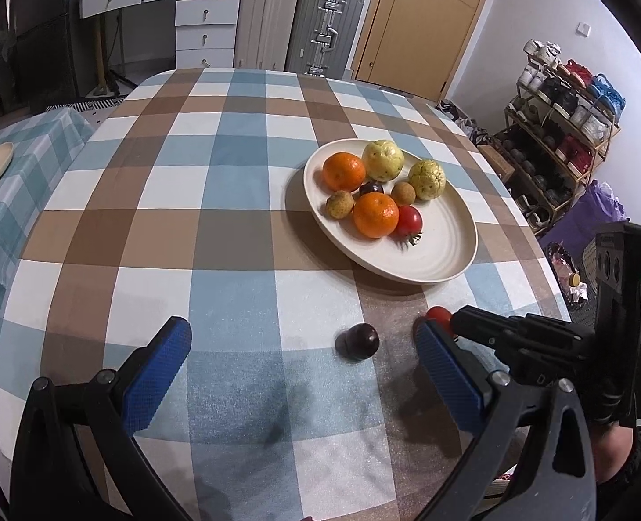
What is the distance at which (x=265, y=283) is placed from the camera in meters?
0.204

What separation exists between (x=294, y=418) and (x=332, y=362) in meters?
0.049

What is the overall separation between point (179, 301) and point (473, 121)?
234.8 cm

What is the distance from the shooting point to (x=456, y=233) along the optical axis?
0.281m

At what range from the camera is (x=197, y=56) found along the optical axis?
42.68 inches

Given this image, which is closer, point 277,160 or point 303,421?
point 303,421

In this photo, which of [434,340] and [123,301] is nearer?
[434,340]

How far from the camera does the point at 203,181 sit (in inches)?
9.66

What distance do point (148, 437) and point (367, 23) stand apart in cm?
233.3

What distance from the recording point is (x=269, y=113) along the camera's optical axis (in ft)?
1.145

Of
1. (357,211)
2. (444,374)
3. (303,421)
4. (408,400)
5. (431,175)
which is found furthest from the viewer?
(431,175)

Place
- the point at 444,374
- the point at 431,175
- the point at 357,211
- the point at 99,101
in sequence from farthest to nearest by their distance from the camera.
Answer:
the point at 99,101 → the point at 431,175 → the point at 357,211 → the point at 444,374

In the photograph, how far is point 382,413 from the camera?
0.554 feet

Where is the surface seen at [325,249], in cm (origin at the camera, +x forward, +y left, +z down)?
(23.6, -0.4, -1.0)

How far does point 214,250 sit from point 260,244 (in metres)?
0.040

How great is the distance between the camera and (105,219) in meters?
0.192

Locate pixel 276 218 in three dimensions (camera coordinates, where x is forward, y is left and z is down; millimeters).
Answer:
(242, 40, -38)

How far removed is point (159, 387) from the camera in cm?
7.6

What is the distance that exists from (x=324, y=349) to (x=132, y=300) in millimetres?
148

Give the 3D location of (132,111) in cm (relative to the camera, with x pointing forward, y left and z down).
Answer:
(29.1, 28.6, -22.4)

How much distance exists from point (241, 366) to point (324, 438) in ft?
0.246

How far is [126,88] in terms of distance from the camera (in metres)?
1.159
